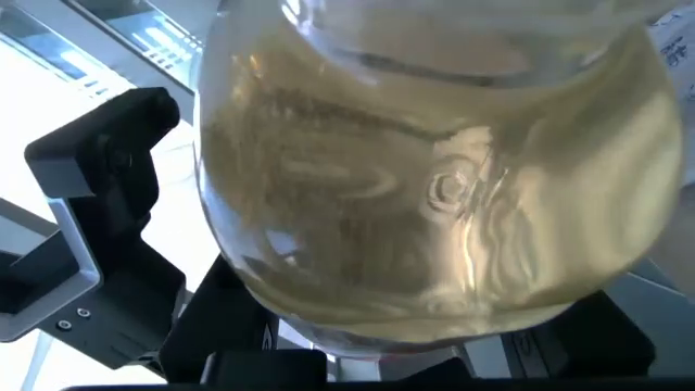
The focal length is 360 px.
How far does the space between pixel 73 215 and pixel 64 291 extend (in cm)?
7.8

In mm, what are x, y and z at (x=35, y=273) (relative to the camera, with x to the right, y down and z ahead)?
(-216, 55, 247)

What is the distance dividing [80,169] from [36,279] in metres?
0.15

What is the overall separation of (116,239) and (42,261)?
74 millimetres

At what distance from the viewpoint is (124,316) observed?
253 millimetres

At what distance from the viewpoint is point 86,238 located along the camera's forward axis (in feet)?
0.65

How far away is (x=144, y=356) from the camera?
28.7 centimetres

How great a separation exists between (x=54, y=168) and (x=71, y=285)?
0.11m

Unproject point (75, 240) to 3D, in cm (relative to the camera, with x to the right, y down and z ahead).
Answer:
(-15.1, 2.6, 19.7)

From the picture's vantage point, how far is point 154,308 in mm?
263

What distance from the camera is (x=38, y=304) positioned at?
0.24 meters

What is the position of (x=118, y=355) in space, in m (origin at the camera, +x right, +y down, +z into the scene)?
(-0.178, 0.126, 0.277)

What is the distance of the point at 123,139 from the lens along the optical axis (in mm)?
189

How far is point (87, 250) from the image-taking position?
0.661ft

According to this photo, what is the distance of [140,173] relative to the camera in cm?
21.5

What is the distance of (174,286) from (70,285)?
0.07 m

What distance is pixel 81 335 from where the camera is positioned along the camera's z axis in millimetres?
260
